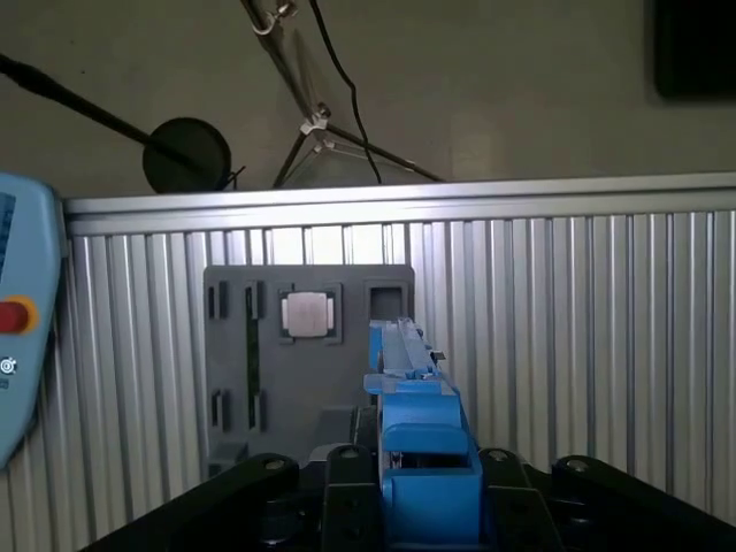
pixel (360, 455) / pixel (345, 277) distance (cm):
33.1
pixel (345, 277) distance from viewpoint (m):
0.438
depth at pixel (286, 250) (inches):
17.6
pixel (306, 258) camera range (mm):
447
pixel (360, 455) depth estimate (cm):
11.1
